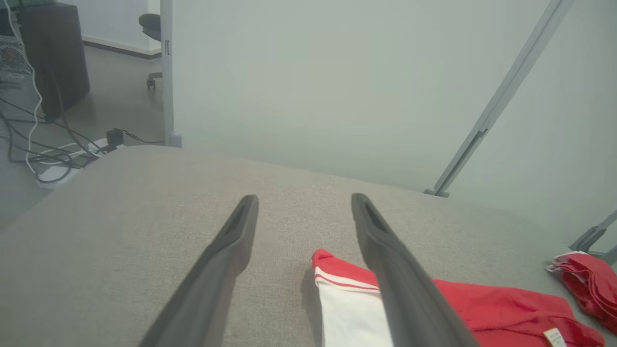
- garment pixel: <496, 309>
